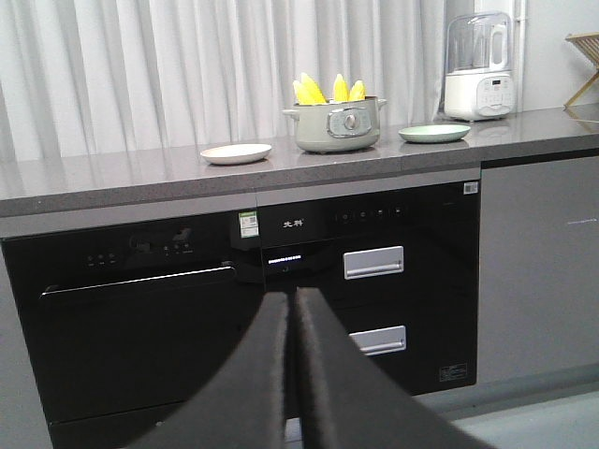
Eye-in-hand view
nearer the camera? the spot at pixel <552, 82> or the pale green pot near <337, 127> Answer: I'd say the pale green pot near <337, 127>.
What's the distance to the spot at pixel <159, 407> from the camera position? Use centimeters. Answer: Maybe 122.9 centimeters.
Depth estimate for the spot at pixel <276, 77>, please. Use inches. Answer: The depth is 64.8 inches.
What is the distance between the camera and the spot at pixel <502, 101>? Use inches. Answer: The depth is 63.0 inches.
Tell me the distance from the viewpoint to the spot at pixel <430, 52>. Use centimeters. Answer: I'd say 172.8 centimeters.
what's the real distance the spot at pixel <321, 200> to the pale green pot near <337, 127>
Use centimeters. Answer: ~19.7 centimeters
